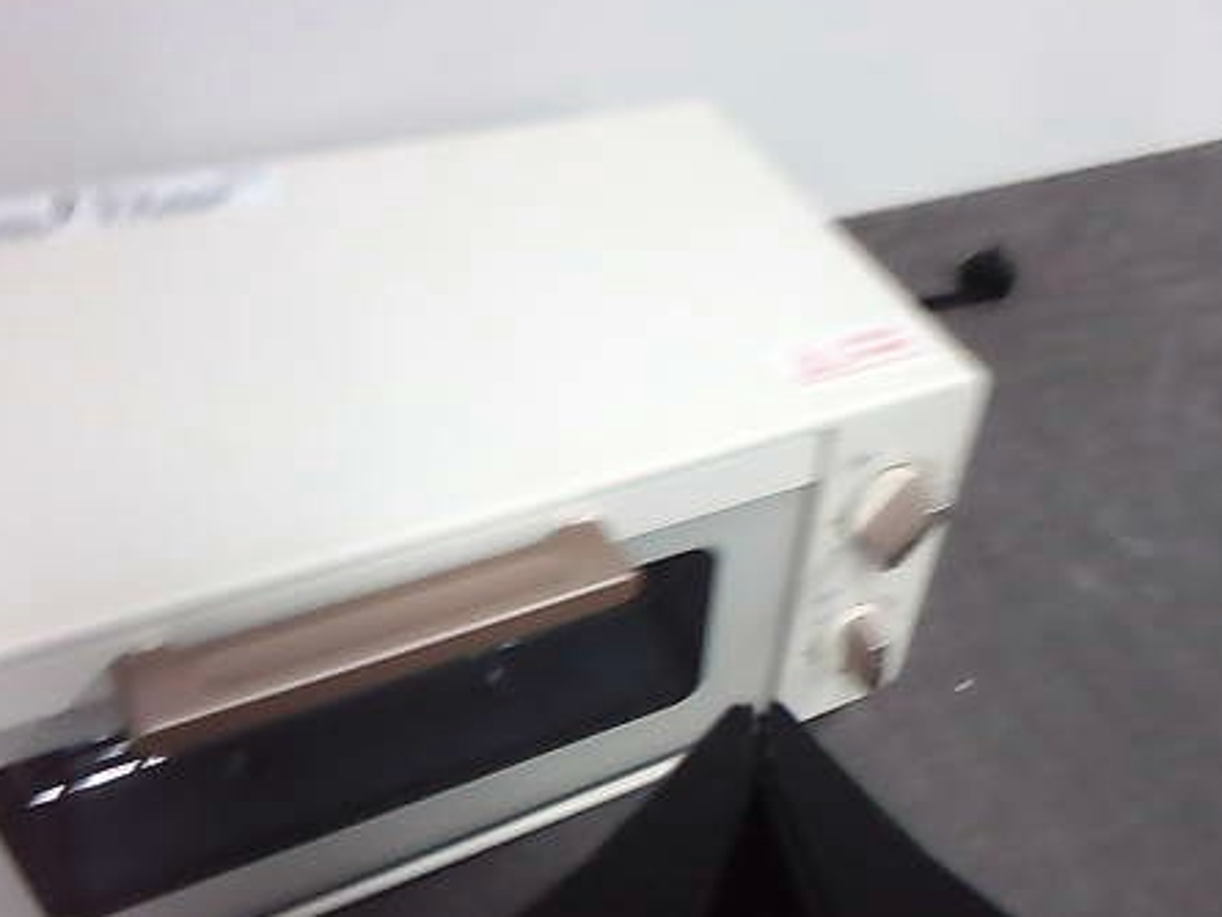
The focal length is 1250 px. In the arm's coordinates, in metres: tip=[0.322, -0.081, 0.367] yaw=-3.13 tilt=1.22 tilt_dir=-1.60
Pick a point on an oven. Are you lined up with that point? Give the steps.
Oven: at (408, 466)
Going straight down, the gripper lands: below the image
Gap right in the image ≈ -0.087 m
Gap up in the image ≈ 0.202 m
Image right, in the arm's axes = (cos(yaw), sin(yaw)) = (cos(-3.13), sin(-3.13)) = (-1.000, -0.012)
Image up, in the arm's axes = (-sin(yaw), cos(yaw)) = (0.012, -1.000)
Move = gap right × image right + gap up × image up = -0.087 × (-1.000, -0.012) + 0.202 × (0.012, -1.000) = (0.089, -0.201) m
Goal = tip + move = (0.322, -0.081) + (0.089, -0.201) = (0.411, -0.282) m
Length of the move = √(0.089² + (-0.201)²) = 0.220 m
Lined up (within 0.02 m)? 0.220 ≥ 0.02, so no
